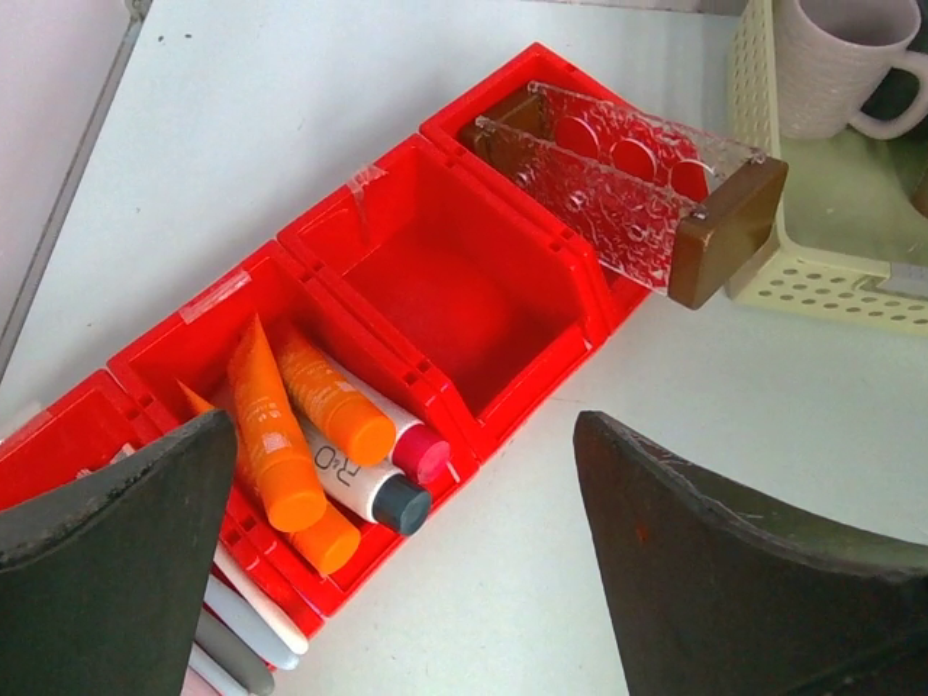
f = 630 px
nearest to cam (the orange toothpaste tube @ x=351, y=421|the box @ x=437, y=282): the orange toothpaste tube
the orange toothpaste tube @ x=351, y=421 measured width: 2.9 cm
